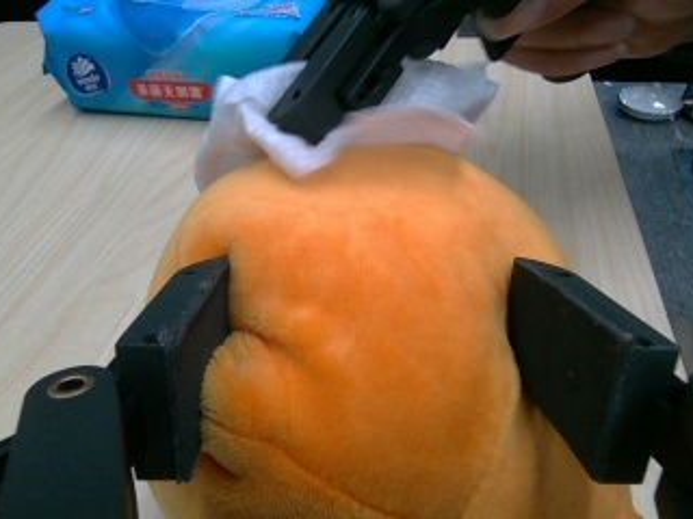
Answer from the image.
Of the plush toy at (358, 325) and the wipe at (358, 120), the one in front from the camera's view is the plush toy.
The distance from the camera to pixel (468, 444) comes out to 79 millimeters.
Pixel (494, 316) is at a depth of 91 millimeters.
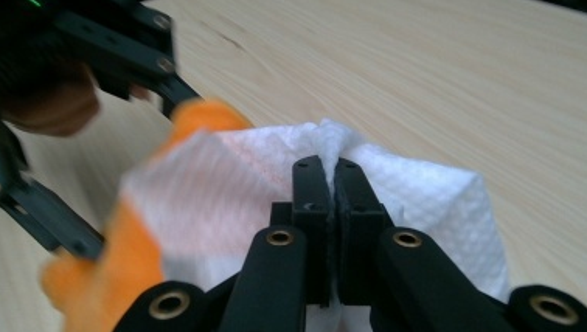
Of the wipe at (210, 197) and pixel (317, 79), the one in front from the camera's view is the wipe at (210, 197).
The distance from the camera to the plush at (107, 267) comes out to 93 millimeters.
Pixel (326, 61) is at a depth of 341 millimeters.
